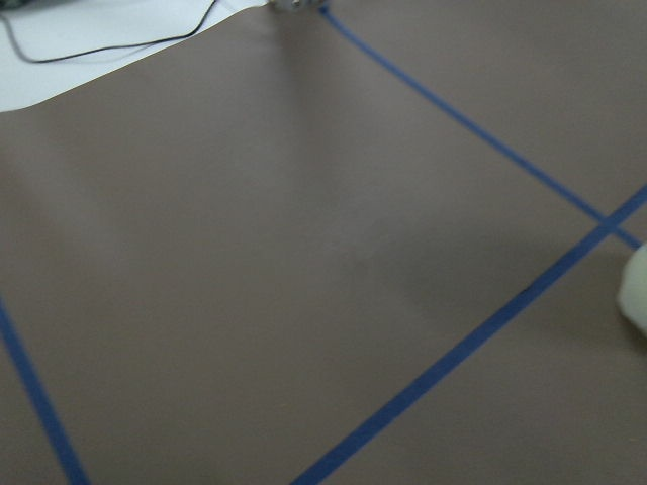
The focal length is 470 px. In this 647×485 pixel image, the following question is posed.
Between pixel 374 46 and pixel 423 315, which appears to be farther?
pixel 374 46

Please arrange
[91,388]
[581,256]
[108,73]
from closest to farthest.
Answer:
[91,388] → [581,256] → [108,73]

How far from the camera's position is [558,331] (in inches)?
12.82

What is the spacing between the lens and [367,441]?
0.939ft

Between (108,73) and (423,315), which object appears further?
(108,73)

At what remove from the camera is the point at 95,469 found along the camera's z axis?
0.275 meters

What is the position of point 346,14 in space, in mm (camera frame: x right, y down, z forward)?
(26, -260, 531)

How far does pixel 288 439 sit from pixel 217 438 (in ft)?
0.141

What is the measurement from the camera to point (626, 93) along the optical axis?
1.531 feet

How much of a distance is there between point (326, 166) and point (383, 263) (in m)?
0.107

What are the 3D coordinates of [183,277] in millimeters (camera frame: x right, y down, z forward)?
(-103, 24, 346)

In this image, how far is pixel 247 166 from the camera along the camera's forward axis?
40.5cm

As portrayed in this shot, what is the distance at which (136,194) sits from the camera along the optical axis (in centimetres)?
38.7

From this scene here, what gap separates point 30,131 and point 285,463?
1.204 feet

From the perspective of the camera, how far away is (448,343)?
0.320 m

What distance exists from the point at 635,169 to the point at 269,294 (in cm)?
33.6

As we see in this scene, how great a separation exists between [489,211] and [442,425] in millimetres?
178

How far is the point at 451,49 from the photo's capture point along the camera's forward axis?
50.2 cm

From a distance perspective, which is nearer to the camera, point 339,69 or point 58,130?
point 58,130

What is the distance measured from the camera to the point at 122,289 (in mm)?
340

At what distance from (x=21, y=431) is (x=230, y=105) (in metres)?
0.311

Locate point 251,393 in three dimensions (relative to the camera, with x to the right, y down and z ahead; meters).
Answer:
(-0.046, 0.096, 0.301)

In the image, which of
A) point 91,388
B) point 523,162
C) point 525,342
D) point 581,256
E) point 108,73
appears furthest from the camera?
point 108,73
